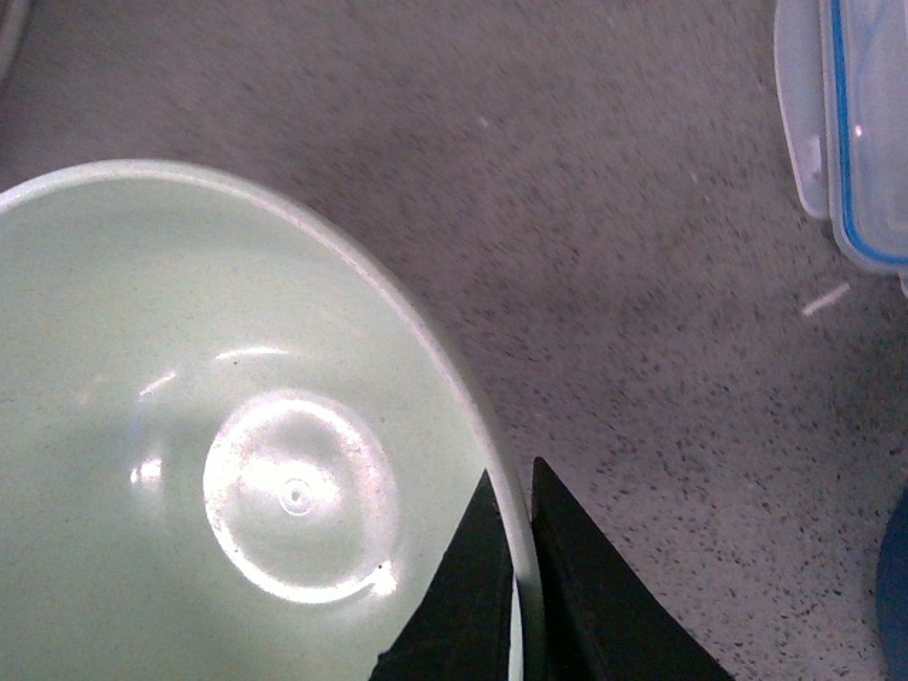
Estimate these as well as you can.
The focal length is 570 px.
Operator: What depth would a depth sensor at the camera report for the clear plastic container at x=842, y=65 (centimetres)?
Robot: 23.2 cm
